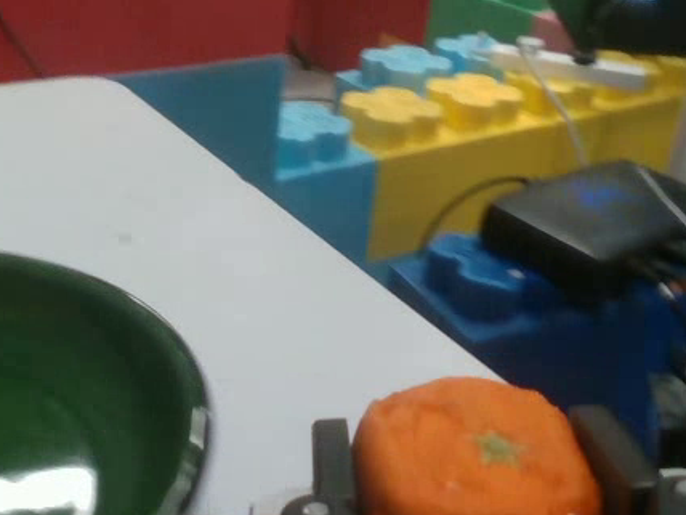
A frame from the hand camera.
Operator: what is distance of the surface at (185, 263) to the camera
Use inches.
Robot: roughly 17.4 inches
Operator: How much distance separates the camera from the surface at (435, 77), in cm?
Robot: roughly 143.3 centimeters
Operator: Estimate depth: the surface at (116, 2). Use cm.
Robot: roughly 90.5 centimeters
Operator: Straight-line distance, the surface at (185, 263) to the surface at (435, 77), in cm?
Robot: roughly 104.5 centimeters
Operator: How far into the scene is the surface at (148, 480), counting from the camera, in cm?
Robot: roughly 28.4 centimeters
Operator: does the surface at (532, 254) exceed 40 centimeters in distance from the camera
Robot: yes
